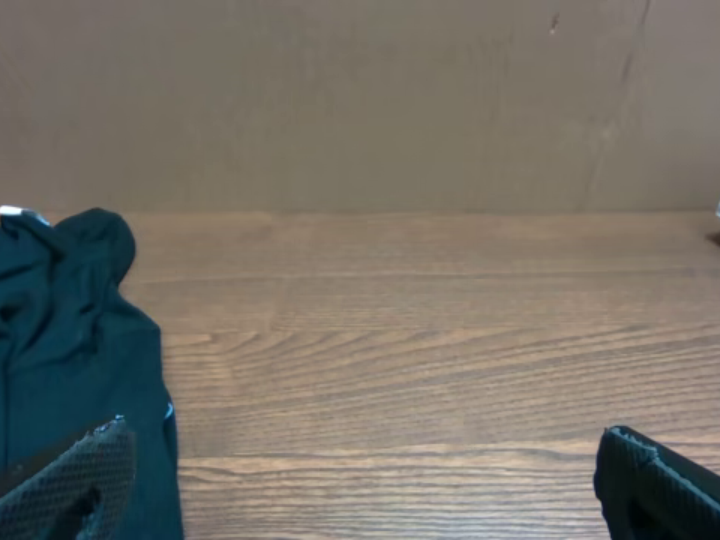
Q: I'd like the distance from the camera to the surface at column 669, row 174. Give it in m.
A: 0.624 m
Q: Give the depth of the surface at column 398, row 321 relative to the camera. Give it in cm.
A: 42.1 cm
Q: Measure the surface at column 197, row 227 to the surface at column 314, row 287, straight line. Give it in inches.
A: 7.5 in
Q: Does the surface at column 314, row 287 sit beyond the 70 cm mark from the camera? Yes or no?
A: No
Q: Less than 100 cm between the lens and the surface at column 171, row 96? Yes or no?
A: Yes
